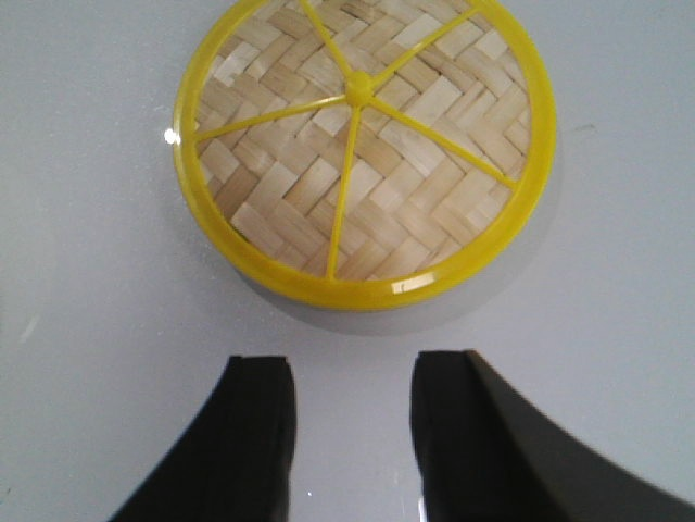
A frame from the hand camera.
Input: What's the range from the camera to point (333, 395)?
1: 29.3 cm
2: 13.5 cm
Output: 1
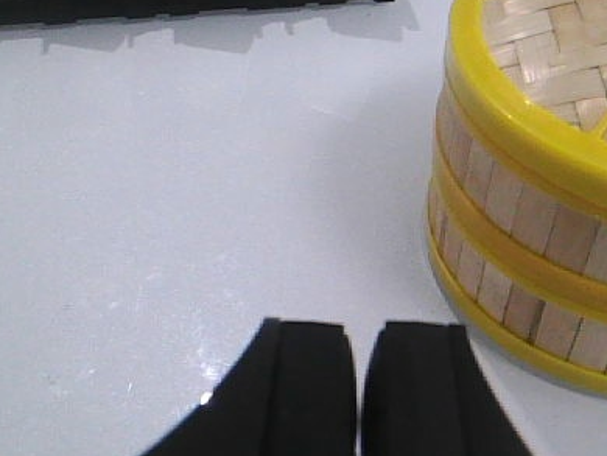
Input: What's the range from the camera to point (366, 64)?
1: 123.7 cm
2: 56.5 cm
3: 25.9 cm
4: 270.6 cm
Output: 2
